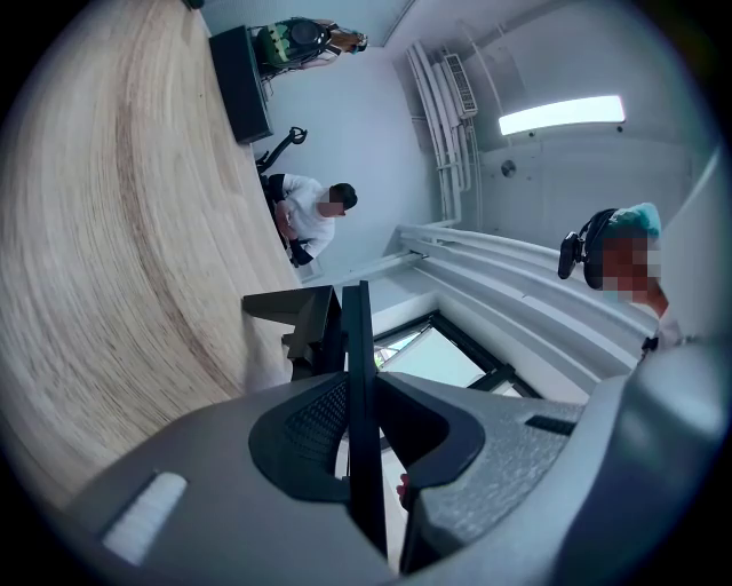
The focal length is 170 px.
Need to know the nearer one: point column 490, row 163 or the spot seen at column 360, row 383. Format: JSON Answer: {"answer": "spot seen at column 360, row 383"}
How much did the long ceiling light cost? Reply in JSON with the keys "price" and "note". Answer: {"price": null, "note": "The photo doesn't show what the light cost, so I can't tell."}
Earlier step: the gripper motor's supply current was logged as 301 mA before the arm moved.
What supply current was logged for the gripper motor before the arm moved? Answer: The logged supply current was 301 mA.
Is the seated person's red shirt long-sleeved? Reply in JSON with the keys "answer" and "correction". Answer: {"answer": null, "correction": "The seated person's shirt is white, not red."}
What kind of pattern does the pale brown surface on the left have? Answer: Streaky wood grain
